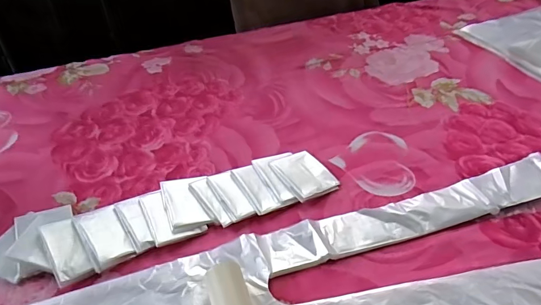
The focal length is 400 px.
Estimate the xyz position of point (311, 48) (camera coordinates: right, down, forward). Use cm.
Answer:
(8.3, -21.2, 81.0)

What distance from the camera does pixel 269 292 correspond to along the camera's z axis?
418 millimetres

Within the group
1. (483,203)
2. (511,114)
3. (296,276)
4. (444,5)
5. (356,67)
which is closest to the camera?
(296,276)

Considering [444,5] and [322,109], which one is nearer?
[322,109]

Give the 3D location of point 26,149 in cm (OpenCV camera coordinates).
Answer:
(-37.6, -0.5, 60.3)

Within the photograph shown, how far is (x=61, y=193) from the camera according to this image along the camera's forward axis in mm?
537

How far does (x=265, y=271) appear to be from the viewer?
429 mm

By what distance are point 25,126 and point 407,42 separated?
2.372ft

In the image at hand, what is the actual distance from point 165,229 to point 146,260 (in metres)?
0.043

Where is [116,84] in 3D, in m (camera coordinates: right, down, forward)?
(-0.288, -0.126, 0.735)

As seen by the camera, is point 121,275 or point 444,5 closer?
point 121,275

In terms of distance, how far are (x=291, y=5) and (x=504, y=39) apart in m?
0.528

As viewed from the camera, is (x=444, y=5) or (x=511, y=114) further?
(x=444, y=5)

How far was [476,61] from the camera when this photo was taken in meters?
0.747

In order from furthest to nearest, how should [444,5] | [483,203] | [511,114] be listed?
[444,5] > [511,114] > [483,203]

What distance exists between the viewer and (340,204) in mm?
509

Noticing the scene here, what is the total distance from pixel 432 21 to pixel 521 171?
1.519ft

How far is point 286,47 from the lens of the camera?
81.5 centimetres

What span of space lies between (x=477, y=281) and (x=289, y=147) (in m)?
0.297

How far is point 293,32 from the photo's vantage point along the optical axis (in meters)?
0.863

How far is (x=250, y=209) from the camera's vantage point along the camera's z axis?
49.6 cm

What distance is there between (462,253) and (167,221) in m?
0.347

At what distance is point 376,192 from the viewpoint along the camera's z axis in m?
0.526
